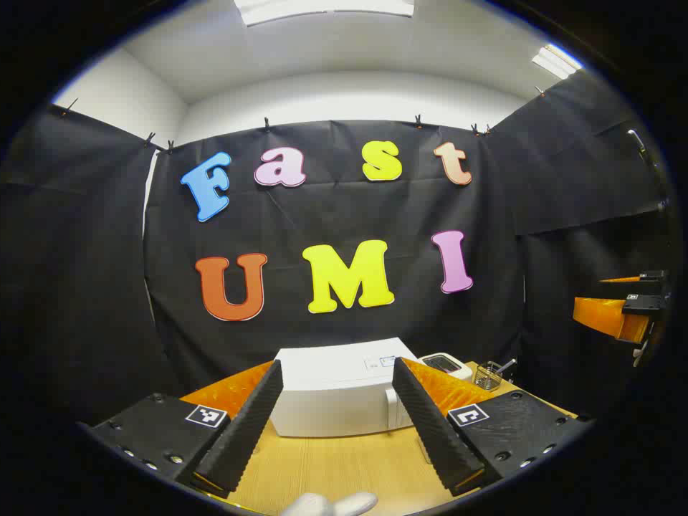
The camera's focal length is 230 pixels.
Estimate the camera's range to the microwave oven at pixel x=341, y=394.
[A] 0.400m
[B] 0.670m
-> A
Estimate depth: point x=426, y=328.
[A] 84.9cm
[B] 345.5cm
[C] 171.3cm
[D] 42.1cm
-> A
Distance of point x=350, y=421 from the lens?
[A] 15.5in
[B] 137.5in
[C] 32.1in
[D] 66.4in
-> A
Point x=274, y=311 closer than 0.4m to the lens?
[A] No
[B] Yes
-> A
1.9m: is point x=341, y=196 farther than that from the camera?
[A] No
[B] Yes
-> A
